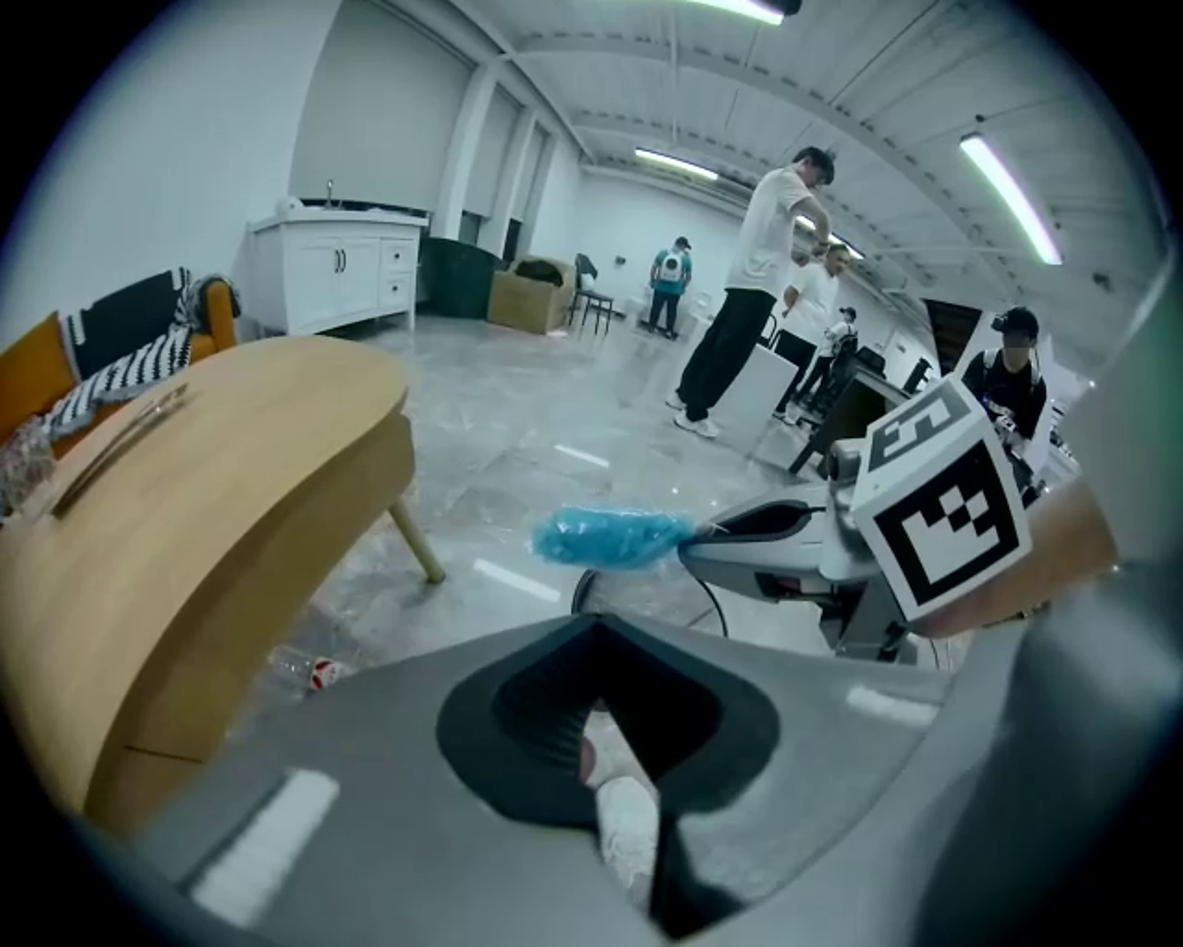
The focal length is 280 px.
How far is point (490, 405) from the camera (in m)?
1.167
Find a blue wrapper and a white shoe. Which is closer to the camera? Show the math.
Blue wrapper: at (585, 537), depth ≈ 18.1 cm
White shoe: at (705, 430), depth ≈ 154.5 cm
Compare the depths: 18.1 < 154.5
Closer to the camera: blue wrapper
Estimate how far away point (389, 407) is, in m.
0.242
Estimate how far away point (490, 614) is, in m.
0.535
